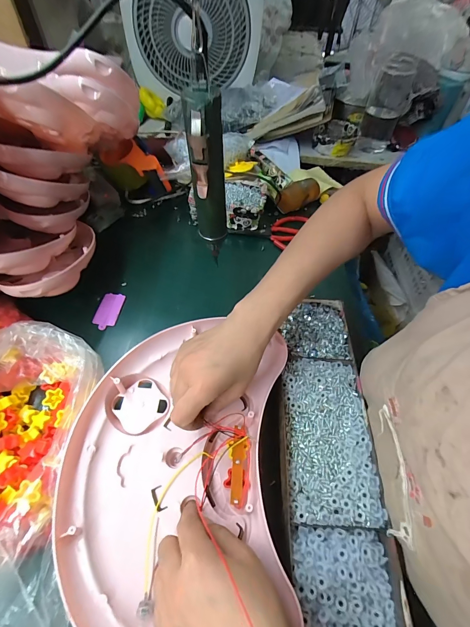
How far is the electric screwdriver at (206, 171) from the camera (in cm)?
37.8
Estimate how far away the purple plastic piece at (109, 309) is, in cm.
49.1
